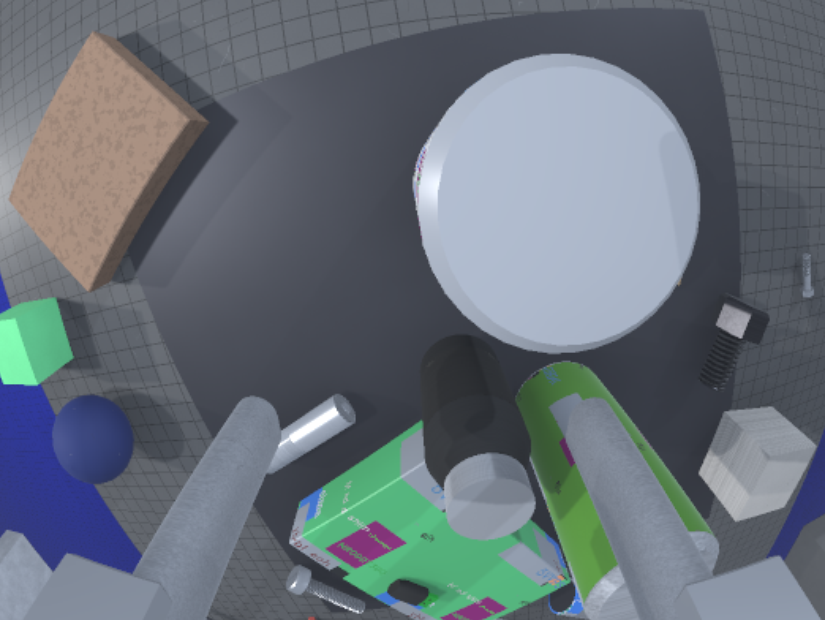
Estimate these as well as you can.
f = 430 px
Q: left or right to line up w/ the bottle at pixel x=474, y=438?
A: Right for the bottle at pixel x=474, y=438.
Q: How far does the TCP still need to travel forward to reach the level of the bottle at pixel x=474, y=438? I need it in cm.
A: 2.1 centimeters along the approach axis.
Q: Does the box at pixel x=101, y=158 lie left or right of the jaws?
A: Pretty sure it's left.
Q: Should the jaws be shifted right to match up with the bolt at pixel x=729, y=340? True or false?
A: True.
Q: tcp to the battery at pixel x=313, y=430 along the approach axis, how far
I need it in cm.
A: 8.2 centimeters in the pointing direction.
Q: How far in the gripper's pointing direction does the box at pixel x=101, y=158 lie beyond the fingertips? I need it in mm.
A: Roughly 77 millimeters ahead of the tips.
